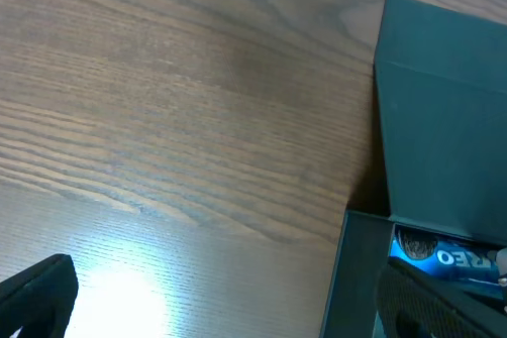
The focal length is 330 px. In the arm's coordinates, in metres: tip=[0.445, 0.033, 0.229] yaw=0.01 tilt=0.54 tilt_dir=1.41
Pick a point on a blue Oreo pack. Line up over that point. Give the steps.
Blue Oreo pack: pixel (458, 261)
Where the gripper would land: (198, 207)
Error right in the picture: about 0.243 m
Error up in the picture: about -0.047 m
Picture right, in the arm's axes = (cos(yaw), sin(yaw)) = (cos(0.01), sin(0.01)) = (1.000, 0.010)
Picture up, in the arm's axes = (-sin(yaw), cos(yaw)) = (-0.010, 1.000)
Move = error right * picture right + error up * picture up = 0.243 * (1.000, 0.010) + (-0.047) * (-0.010, 1.000) = (0.243, -0.045) m
Target = tip + move = (0.445, 0.033) + (0.243, -0.045) = (0.688, -0.012) m
Length of the move = sqrt(0.243^2 + (-0.045)^2) = 0.247 m
Lined up before the move (within 0.02 m)? 0.247 >= 0.02, so no
